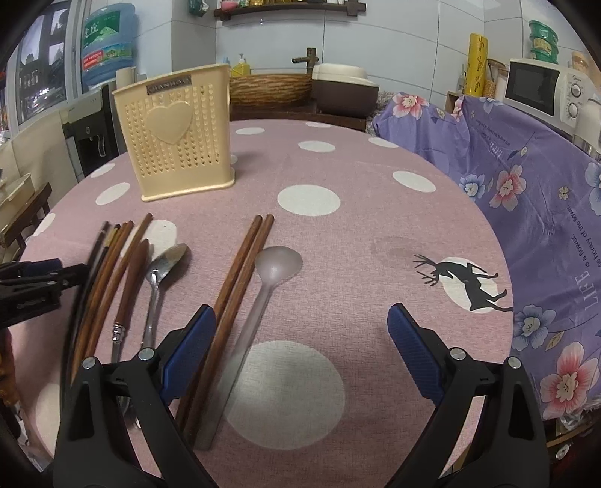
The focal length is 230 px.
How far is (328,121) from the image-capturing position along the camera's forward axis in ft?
2.322

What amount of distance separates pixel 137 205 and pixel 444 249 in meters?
0.375

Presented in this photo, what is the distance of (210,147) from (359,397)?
0.278 m

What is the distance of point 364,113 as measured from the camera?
68.3 centimetres

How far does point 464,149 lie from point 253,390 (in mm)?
969

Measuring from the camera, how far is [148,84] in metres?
0.163

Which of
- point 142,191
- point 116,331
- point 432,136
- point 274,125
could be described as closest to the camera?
point 116,331

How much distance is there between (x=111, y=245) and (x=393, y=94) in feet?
3.371

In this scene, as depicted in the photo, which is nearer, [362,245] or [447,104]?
[362,245]

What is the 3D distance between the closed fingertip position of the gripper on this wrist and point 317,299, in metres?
0.033

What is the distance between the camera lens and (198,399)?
0.099m

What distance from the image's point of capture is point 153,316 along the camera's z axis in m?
0.136

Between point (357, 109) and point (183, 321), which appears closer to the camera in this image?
point (183, 321)

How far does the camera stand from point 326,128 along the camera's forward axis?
0.527 meters

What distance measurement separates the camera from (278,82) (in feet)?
2.231

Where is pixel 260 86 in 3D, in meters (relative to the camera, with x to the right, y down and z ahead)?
(-0.147, -0.561, 0.686)

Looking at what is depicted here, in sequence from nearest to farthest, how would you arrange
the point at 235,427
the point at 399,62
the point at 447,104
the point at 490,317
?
the point at 235,427 → the point at 490,317 → the point at 399,62 → the point at 447,104

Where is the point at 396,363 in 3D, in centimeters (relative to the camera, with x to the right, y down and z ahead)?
(6.0, 7.6, 12.2)

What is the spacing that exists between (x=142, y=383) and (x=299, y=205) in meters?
0.224

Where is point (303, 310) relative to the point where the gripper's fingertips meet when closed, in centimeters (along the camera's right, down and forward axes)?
(0.1, 1.0, 2.4)

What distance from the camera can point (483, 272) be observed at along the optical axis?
179 millimetres

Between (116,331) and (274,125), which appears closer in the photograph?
(116,331)

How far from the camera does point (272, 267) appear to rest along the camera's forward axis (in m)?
0.175

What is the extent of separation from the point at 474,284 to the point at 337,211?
0.162m

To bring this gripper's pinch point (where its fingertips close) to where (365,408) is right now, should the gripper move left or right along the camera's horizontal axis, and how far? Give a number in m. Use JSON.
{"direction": "right", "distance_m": 0.035}

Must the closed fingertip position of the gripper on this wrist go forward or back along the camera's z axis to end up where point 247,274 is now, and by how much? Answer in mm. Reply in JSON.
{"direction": "forward", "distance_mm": 40}

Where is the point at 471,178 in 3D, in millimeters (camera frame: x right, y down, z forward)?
(656, -247, 684)
